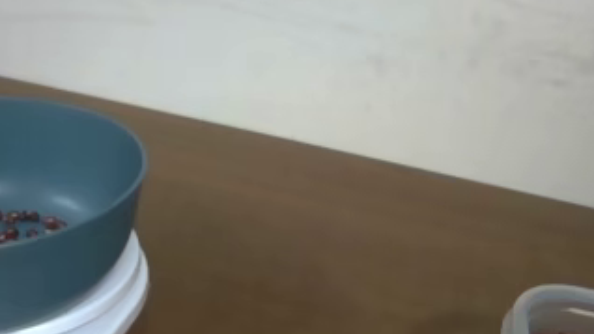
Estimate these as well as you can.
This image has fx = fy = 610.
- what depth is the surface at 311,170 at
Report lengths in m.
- 0.588 m
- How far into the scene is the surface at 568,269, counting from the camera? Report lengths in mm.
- 483 mm
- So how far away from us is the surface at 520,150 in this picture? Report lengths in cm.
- 59.5 cm
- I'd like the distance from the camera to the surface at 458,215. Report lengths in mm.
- 543 mm
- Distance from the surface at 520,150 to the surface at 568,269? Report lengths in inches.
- 5.9 in
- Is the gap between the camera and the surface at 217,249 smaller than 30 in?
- yes
